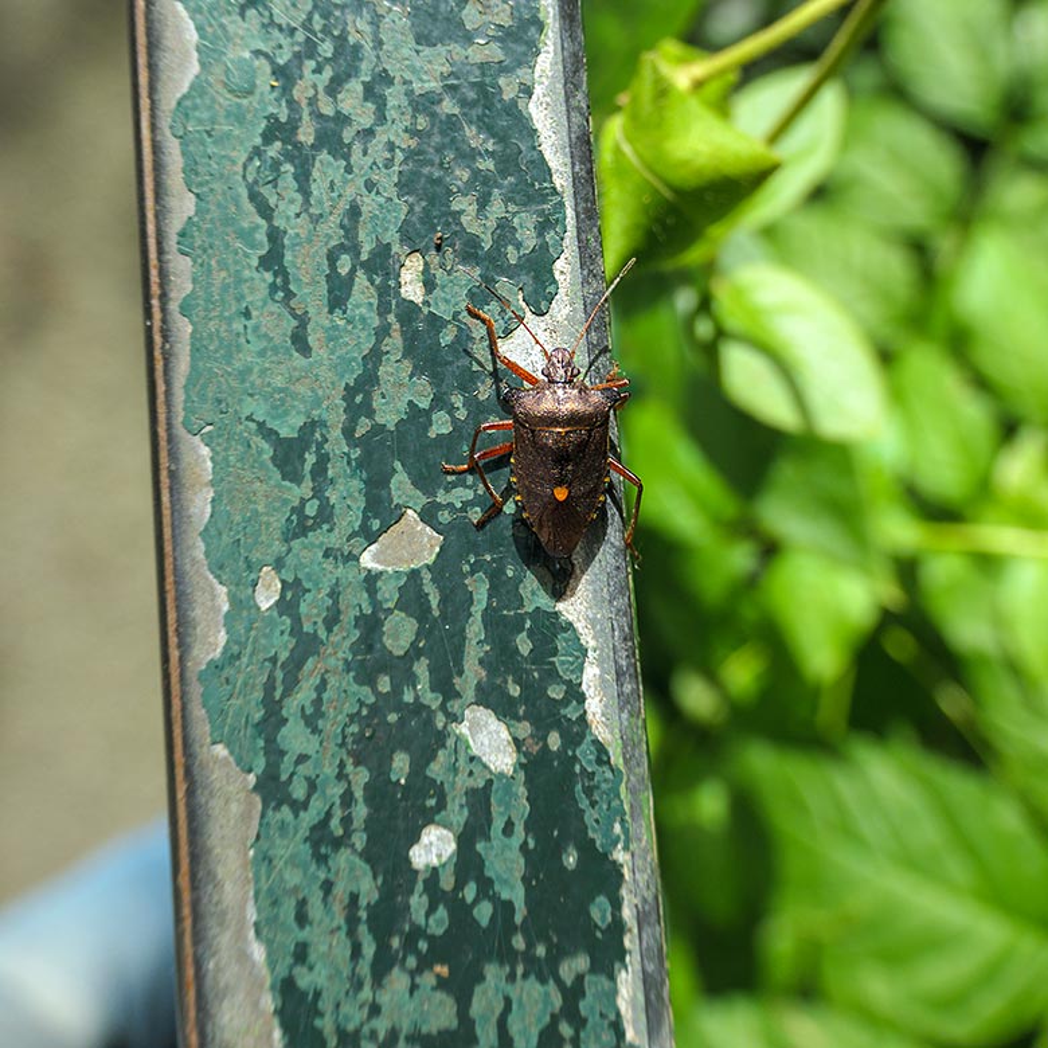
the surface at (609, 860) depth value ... 0.103 m.
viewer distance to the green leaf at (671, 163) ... 0.118 m.
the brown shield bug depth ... 0.126 m.
